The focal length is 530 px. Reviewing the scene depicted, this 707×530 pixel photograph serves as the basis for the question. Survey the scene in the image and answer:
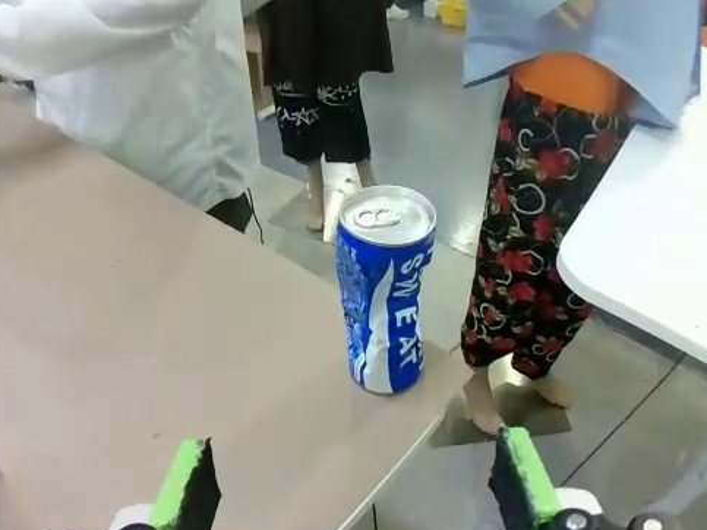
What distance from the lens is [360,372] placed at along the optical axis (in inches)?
12.88

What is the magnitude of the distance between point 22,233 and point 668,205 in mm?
693

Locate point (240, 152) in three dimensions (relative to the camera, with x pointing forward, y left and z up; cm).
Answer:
(78.5, 17.2, 17.3)

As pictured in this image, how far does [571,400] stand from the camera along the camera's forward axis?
129.6 centimetres

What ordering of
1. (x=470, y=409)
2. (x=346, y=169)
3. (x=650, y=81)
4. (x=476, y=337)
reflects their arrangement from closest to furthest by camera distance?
(x=650, y=81)
(x=476, y=337)
(x=470, y=409)
(x=346, y=169)

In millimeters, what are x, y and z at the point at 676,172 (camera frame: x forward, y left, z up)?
(555, -395, 118)

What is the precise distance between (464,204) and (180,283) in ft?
5.59

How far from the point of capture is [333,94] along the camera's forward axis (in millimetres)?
1589

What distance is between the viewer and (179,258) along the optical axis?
0.45m

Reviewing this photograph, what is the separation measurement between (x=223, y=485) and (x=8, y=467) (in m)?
0.16

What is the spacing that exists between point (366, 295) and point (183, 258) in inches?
8.77

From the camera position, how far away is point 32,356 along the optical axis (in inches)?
14.10

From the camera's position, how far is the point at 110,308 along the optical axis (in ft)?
1.31

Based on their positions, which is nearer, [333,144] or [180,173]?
[180,173]

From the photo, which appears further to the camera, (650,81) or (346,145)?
(346,145)

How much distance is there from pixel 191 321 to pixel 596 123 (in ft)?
2.01

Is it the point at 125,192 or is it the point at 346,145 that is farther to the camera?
the point at 346,145

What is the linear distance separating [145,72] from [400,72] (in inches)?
105.11

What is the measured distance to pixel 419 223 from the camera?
0.881 feet

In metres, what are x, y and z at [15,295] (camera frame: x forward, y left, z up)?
(0.413, 0.309, -0.024)

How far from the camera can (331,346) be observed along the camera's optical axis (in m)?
0.37

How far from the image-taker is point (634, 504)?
3.474ft

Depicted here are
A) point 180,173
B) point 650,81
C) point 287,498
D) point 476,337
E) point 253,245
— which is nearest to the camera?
point 287,498
